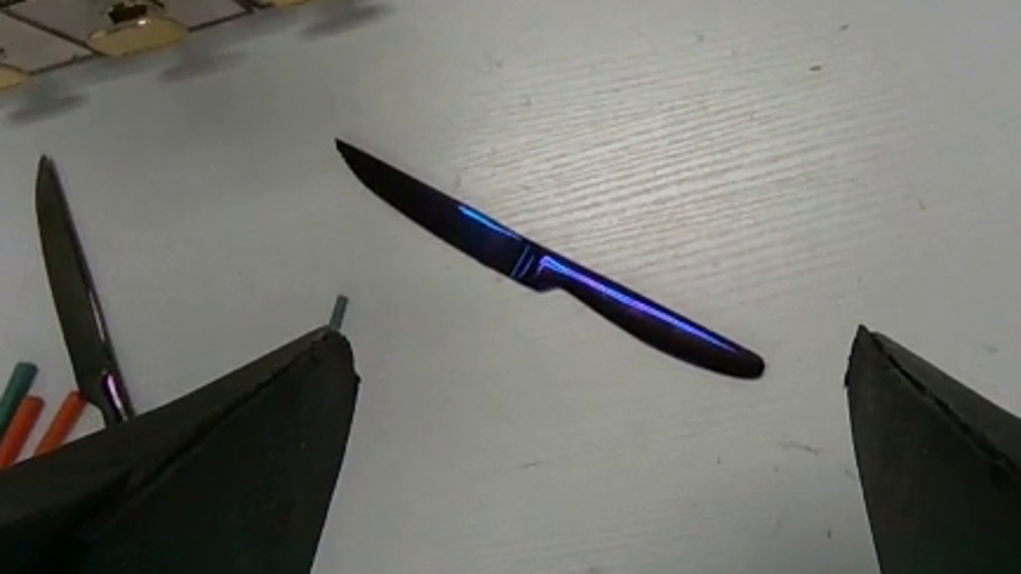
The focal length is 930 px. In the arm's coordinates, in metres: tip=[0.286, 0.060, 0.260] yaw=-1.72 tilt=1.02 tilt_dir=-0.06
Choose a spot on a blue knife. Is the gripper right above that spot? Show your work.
Blue knife: pixel (556, 274)
Going straight down, the gripper lands at: (704, 363)
Offset right in the picture ≈ -0.064 m
Offset up in the picture ≈ 0.038 m
Picture right, in the arm's axes = (cos(yaw), sin(yaw)) = (cos(-1.72), sin(-1.72)) = (-0.149, -0.989)
Picture up, in the arm's axes = (-sin(yaw), cos(yaw)) = (0.989, -0.149)
Move = offset right · picture right + offset up · picture up = -0.064 · (-0.149, -0.989) + 0.038 · (0.989, -0.149) = (0.047, 0.058) m
Target = tip + move = (0.286, 0.060) + (0.047, 0.058) = (0.333, 0.118) m
Length of the move = √(0.047² + 0.058²) = 0.075 m
Lined up (within 0.02 m)? 0.075 ≥ 0.02, so no
